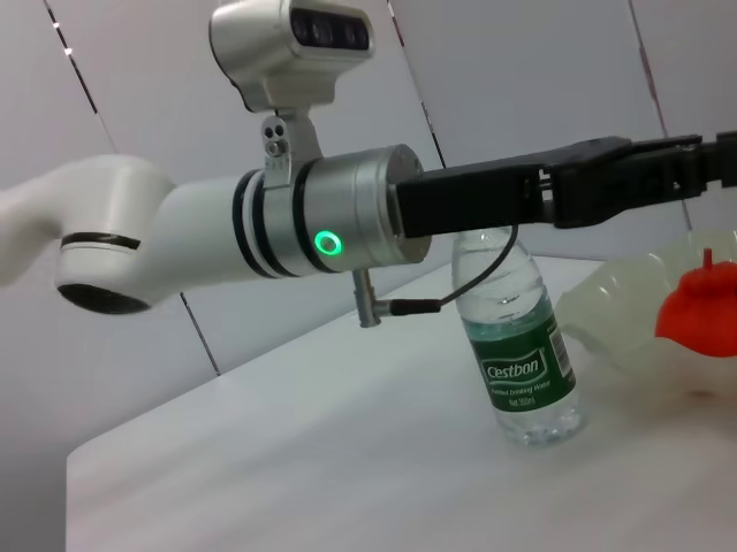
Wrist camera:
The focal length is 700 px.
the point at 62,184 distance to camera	44.3 cm.
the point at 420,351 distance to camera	71.9 cm.
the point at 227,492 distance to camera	57.1 cm.
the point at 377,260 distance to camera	37.1 cm.
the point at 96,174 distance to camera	43.7 cm.
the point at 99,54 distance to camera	80.9 cm.
